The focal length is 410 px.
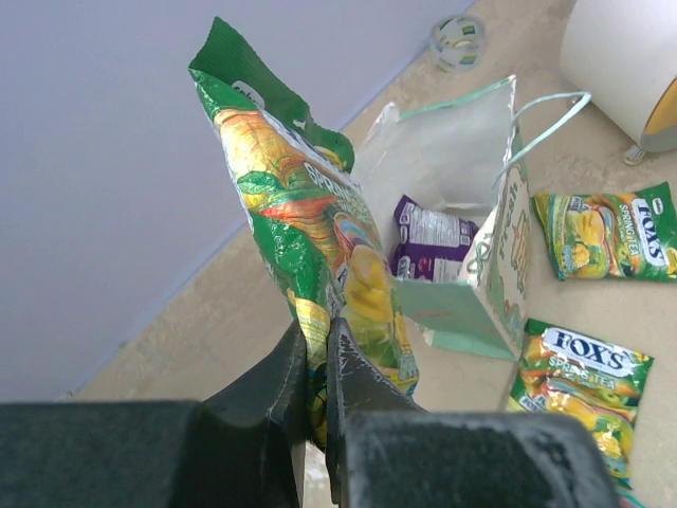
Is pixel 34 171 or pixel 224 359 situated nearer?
pixel 34 171

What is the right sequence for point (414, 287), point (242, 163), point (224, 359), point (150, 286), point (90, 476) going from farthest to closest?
point (150, 286), point (224, 359), point (414, 287), point (242, 163), point (90, 476)

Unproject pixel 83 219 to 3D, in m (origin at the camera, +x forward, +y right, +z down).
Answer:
(0.509, -0.326, -0.047)

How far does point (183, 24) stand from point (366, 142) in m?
0.260

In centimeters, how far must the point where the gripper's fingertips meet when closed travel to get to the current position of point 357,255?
3.1

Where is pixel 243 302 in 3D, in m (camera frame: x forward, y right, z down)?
(0.632, -0.153, 0.068)

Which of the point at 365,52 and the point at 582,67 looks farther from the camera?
the point at 365,52

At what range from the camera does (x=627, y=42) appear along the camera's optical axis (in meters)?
0.469

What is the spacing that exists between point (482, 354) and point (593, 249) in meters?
0.193

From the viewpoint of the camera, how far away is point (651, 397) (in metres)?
0.465

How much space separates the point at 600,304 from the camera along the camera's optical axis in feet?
1.701

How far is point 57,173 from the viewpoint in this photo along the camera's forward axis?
0.459 metres

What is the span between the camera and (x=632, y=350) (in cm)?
48.8

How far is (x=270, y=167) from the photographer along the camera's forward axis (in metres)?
0.135

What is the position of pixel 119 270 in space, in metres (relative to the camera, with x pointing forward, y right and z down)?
(0.586, -0.322, 0.018)

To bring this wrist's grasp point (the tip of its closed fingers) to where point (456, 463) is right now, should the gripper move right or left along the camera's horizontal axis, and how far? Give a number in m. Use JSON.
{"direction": "right", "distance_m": 0.017}

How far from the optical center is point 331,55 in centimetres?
64.2

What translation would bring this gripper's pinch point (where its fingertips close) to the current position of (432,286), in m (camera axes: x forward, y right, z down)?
(0.185, 0.080, -0.002)

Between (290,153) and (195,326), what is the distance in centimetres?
55.1

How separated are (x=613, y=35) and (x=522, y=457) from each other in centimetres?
61.3

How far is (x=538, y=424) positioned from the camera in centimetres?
3.3

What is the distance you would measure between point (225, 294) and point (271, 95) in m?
0.519

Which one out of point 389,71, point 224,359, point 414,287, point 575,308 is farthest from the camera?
point 389,71

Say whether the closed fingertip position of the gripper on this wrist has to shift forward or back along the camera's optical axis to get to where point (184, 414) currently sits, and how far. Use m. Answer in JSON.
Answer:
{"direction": "back", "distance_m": 0.115}

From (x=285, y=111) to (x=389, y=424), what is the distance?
6.27 inches

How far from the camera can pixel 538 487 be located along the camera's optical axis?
30 mm

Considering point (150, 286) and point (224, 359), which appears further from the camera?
point (150, 286)
